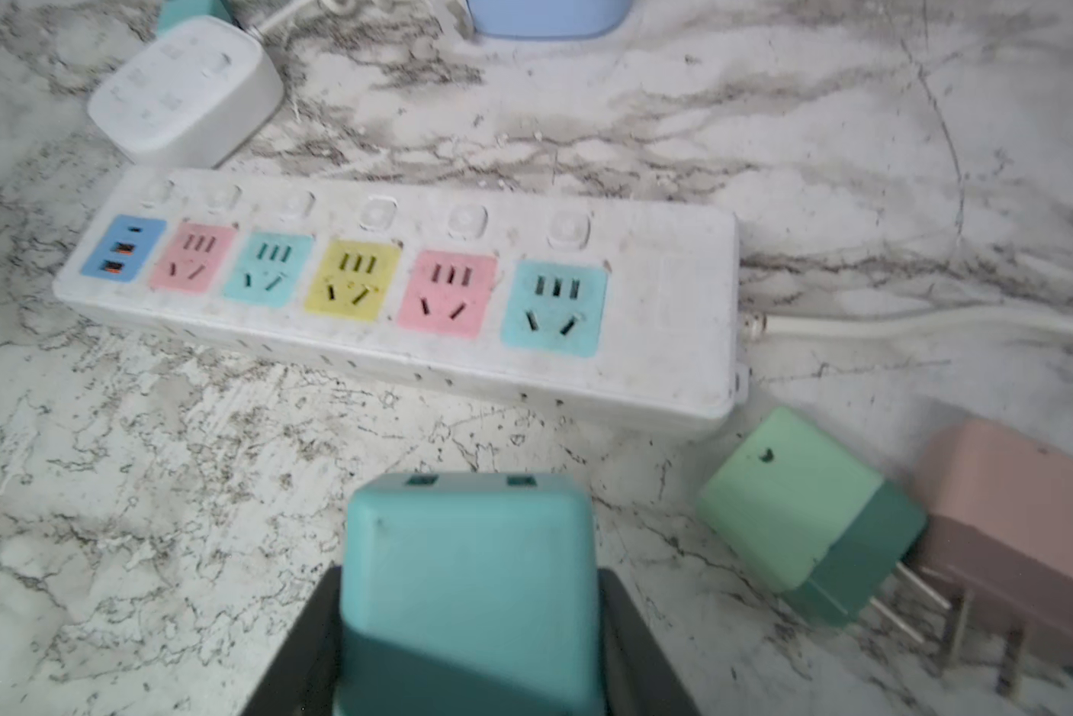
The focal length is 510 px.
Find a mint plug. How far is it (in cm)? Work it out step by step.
Position in the image: (798, 528)
Opposite edges: (784, 601), (884, 477)
Apparent size = sqrt((884 - 784)**2 + (601 - 477)**2) = 159 px
True size ~ 4.4 cm
Distance = focal length * true size / apparent size = 510 * 4.4 / 159 = 14.1 cm
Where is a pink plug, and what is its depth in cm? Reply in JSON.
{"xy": [1026, 543], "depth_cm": 13.7}
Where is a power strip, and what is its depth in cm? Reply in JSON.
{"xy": [403, 290], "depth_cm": 20.9}
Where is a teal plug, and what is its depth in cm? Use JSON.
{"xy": [466, 543], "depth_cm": 7.9}
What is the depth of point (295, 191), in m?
0.25
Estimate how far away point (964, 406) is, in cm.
17.7
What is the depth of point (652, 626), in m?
0.17
